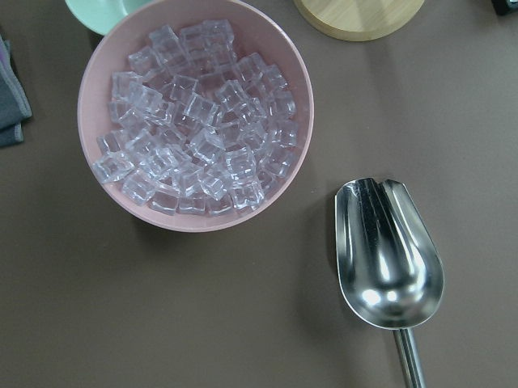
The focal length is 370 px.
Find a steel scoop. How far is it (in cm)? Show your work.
Location: (391, 278)
Edge pixels: (341, 286), (443, 279)
Apparent span = sqrt((443 - 341)^2 + (286 - 279)^2) = 102 px
True span ≈ 9.5 cm
Depth = focal length * true span / apparent span = 370 * 9.5 / 102 = 34.5 cm
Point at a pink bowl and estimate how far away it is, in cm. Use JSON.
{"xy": [257, 34], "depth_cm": 33.3}
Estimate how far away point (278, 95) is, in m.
0.352
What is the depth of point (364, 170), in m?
0.396
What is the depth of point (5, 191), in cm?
42.2
